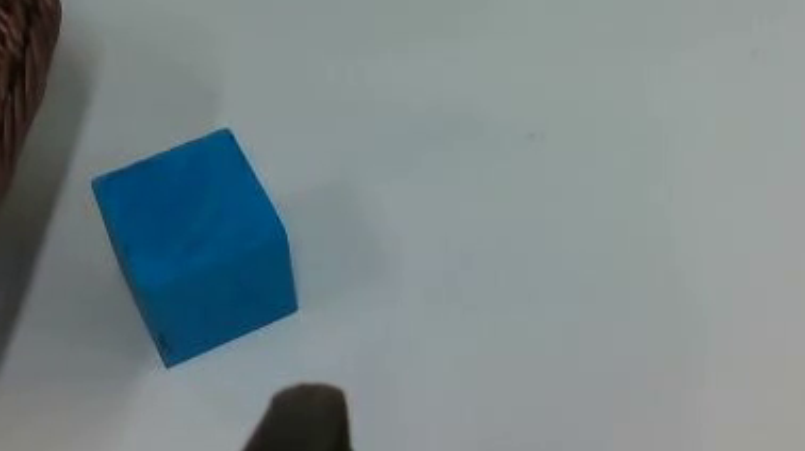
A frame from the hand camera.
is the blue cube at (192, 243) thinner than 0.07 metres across Yep.
